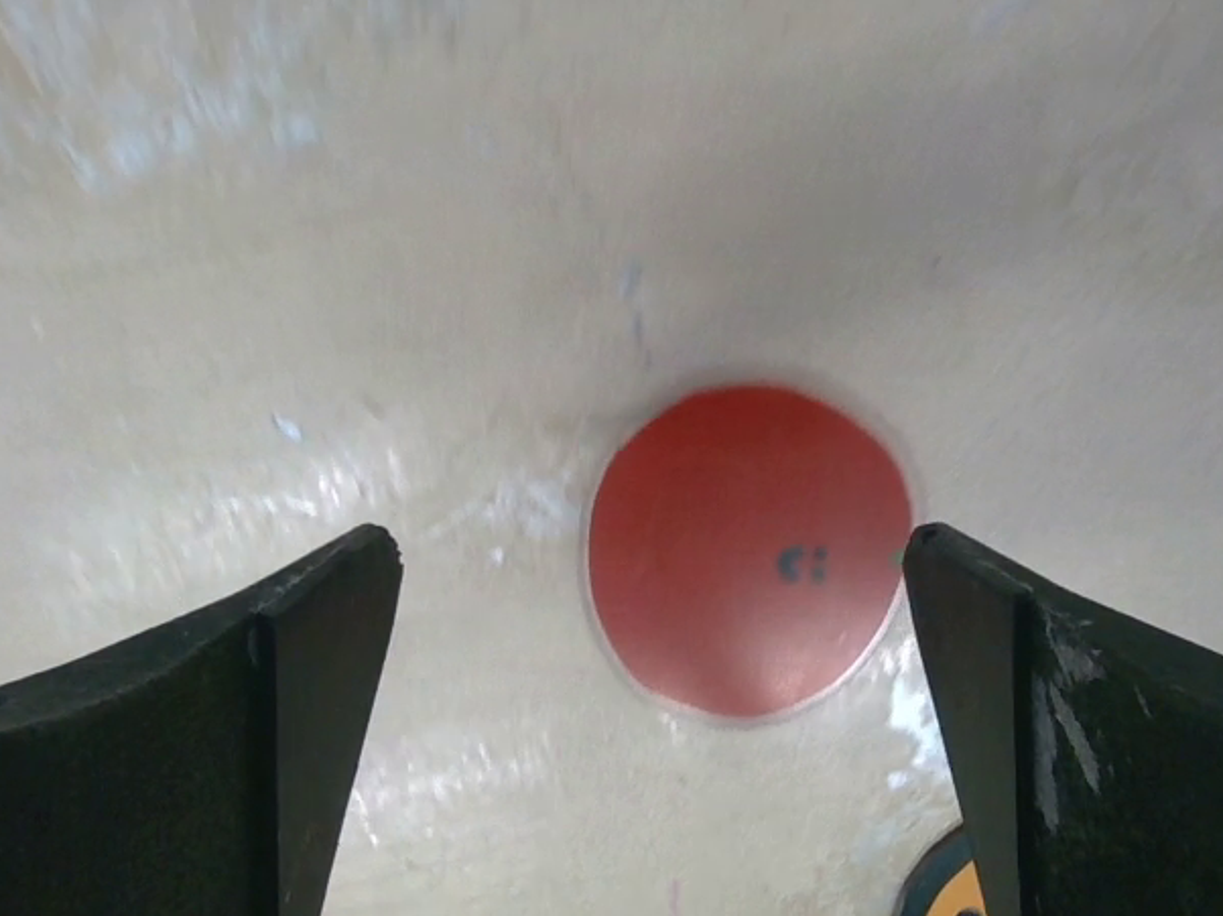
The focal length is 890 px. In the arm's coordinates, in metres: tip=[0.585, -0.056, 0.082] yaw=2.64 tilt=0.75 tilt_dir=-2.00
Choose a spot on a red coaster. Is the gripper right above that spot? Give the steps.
Red coaster: at (754, 510)
Spot straight below the gripper: (671, 474)
Offset right in the picture ≈ 0.020 m
Offset up in the picture ≈ -0.010 m
Picture right, in the arm's axes = (cos(yaw), sin(yaw)) = (cos(2.64), sin(2.64)) = (-0.877, 0.481)
Picture up, in the arm's axes = (-sin(yaw), cos(yaw)) = (-0.481, -0.877)
Move = offset right × picture right + offset up × picture up = 0.020 × (-0.877, 0.481) + (-0.010) × (-0.481, -0.877) = (-0.013, 0.018) m
New position = tip + move = (0.585, -0.056) + (-0.013, 0.018) = (0.572, -0.038) m
Distance to move = √((-0.013)² + 0.018²) = 0.022 m
Lined up (within 0.02 m)? 0.022 ≥ 0.02, so no
